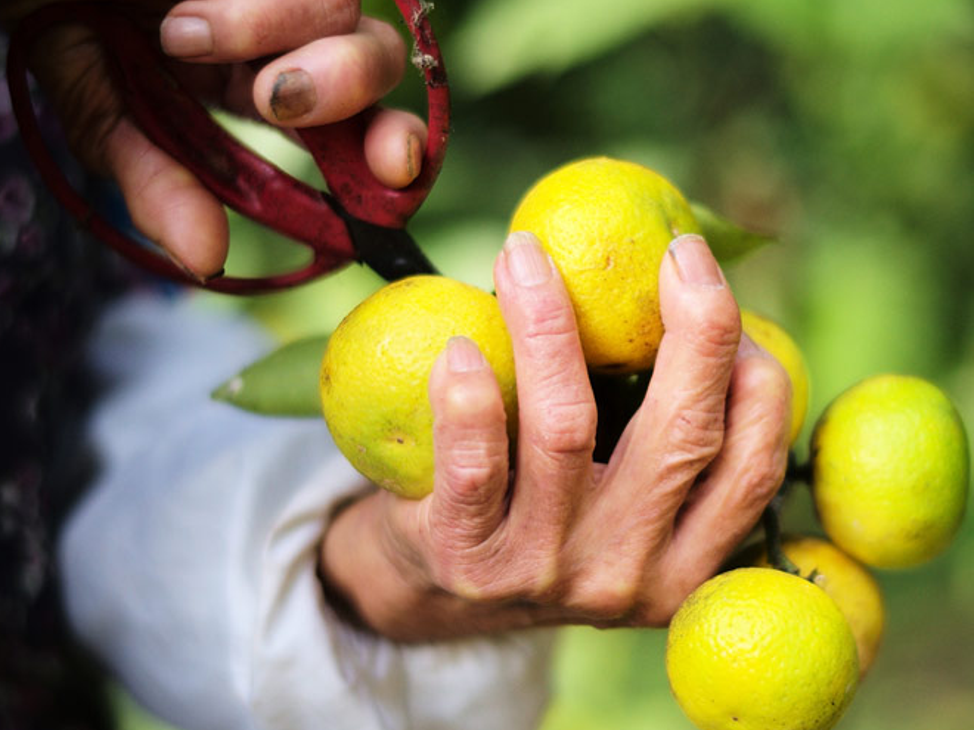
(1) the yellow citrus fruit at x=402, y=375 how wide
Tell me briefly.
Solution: I'd put it at 54 mm.
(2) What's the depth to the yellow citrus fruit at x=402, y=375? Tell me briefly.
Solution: 379 mm or so.
